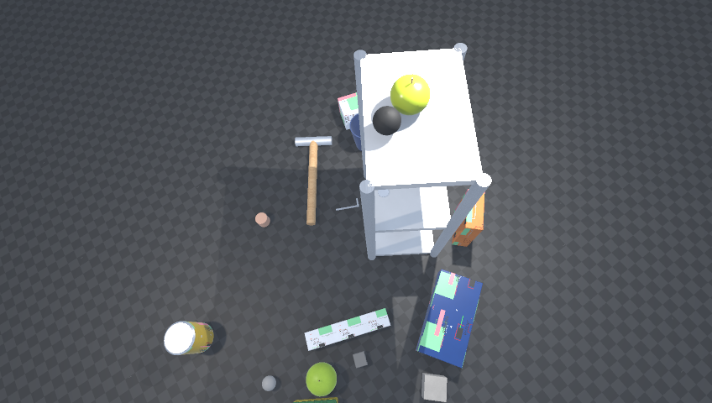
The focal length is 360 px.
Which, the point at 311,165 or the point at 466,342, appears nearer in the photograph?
the point at 466,342

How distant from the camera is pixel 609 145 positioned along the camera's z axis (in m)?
1.064

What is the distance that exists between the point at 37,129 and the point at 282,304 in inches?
40.25

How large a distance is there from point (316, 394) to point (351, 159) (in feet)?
2.072

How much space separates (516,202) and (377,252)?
0.417m

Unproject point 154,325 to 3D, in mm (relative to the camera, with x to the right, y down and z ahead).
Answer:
(-529, 326, 956)

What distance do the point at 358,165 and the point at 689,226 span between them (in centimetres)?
90.6

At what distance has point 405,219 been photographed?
755mm

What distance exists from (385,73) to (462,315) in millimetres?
592

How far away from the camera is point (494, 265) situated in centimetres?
96.2

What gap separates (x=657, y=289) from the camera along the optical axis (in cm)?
91.9

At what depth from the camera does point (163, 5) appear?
1.362 metres

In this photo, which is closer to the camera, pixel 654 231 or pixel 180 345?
pixel 180 345

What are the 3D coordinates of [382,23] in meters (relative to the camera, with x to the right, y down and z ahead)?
(0.093, -0.622, 1.272)

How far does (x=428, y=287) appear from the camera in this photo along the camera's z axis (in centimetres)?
95.1

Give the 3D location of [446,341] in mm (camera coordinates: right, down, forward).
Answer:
(212, 328, 853)

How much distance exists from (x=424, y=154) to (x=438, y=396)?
1.927 feet

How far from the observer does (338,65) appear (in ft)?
4.003

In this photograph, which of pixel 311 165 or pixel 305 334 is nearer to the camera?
pixel 305 334

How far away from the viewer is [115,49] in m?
1.298

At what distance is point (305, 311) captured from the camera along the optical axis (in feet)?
3.107
